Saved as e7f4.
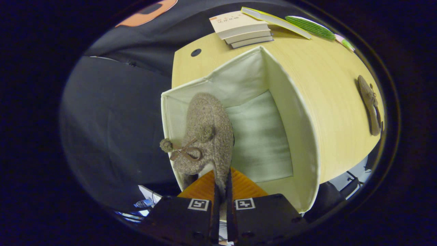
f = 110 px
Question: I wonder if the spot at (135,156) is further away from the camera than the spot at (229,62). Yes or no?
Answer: yes

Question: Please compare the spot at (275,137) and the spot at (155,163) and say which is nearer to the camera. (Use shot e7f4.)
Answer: the spot at (275,137)

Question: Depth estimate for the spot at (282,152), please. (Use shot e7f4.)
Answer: 9.0 inches

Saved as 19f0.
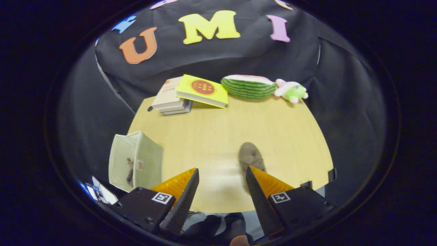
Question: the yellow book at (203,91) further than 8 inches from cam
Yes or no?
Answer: yes

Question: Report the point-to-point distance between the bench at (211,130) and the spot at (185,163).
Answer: 8.0 inches

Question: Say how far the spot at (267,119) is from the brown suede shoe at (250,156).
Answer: 9.5 inches

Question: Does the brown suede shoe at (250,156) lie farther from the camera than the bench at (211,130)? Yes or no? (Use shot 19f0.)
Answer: no

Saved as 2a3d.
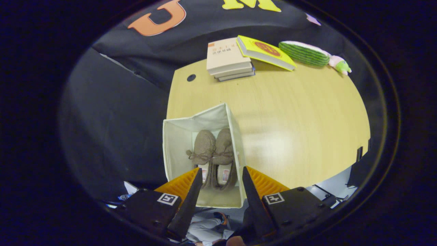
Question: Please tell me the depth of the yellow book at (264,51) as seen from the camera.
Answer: 11.9 inches

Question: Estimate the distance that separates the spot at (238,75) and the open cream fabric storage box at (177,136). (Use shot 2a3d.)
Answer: 14.1 inches

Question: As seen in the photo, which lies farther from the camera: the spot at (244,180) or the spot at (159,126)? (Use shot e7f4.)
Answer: the spot at (159,126)

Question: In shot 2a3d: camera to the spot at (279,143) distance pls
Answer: 12.8 inches

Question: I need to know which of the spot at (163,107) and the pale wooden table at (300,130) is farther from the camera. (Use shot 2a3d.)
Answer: the spot at (163,107)

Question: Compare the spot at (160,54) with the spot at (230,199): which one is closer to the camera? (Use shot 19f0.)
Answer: the spot at (230,199)

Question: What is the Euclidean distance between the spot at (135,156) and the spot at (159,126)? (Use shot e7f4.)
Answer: 11.5 inches

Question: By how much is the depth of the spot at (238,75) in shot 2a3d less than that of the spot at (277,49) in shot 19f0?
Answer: 2.8 inches

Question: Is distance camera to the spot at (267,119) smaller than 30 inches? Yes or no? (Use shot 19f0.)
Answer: yes

